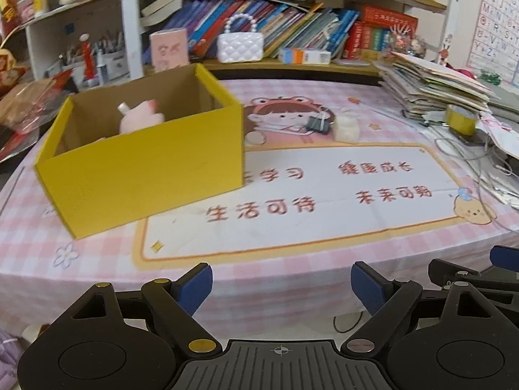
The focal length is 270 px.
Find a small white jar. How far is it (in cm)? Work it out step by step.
Location: (346, 129)
Edges: (332, 127), (360, 129)
Span in the image = √((360 - 332)² + (129 - 127)²) = 28 px
True span ≈ 5.2 cm
Depth = focal length × true span / span in the image = 270 × 5.2 / 28 = 50.1 cm
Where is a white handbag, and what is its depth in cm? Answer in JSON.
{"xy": [240, 45], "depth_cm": 65.7}
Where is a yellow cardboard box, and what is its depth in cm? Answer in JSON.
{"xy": [144, 165], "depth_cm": 26.3}
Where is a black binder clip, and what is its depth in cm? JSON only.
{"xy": [318, 124], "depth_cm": 49.6}
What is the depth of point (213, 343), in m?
0.061
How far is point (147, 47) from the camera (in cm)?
64.6
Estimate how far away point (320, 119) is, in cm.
49.8
